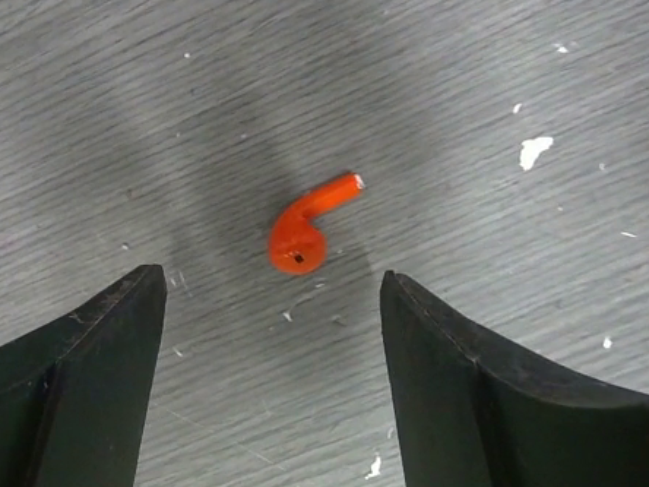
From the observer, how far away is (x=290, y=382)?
17.4 centimetres

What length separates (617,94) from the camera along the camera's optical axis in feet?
0.515

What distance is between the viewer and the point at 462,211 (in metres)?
0.163

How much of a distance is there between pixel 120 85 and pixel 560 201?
0.409ft

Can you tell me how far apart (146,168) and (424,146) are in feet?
0.250

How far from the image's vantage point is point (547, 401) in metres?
0.069

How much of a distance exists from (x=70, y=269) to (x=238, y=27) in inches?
3.27

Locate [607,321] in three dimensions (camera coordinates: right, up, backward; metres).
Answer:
(0.082, -0.022, -0.175)

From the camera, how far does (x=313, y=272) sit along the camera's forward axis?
0.165 m

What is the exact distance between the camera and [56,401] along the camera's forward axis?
77 mm

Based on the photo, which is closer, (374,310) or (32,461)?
(32,461)

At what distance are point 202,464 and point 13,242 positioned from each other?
0.089 metres

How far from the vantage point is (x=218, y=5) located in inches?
5.66

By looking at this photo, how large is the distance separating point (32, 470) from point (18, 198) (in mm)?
105

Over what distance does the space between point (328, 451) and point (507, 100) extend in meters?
0.116

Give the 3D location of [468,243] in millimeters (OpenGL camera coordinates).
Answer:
(40, 0, -166)

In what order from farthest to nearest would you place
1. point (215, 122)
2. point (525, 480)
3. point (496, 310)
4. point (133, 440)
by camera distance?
1. point (496, 310)
2. point (215, 122)
3. point (133, 440)
4. point (525, 480)

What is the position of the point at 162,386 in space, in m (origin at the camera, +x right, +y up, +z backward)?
(-0.049, -0.043, -0.172)

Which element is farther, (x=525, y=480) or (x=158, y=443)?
(x=158, y=443)

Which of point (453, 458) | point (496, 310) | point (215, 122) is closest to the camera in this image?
point (453, 458)

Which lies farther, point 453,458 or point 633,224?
point 633,224

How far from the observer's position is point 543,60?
0.503ft

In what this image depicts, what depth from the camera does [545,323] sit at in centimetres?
17.4
